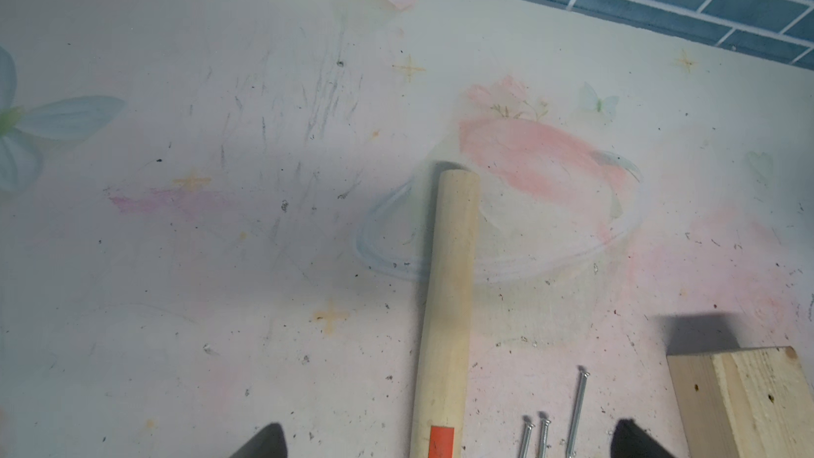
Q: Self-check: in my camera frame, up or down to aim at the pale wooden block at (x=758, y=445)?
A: down
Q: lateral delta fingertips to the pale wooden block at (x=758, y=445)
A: 20.8 cm to the right
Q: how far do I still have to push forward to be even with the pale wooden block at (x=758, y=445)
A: about 7.6 cm
